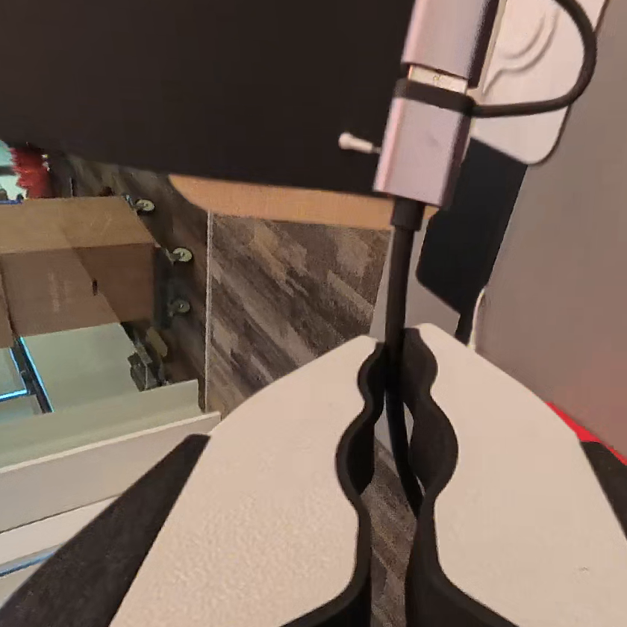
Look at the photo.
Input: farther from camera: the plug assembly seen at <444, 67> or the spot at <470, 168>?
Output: The spot at <470, 168>.
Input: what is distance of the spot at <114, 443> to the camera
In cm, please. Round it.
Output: 335cm.
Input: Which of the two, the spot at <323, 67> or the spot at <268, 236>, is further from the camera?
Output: The spot at <268, 236>.
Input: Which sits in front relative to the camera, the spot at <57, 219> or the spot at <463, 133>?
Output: The spot at <463, 133>.
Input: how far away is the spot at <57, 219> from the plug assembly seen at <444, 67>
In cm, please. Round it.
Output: 354cm.
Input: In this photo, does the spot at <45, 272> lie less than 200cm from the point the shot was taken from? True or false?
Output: False.
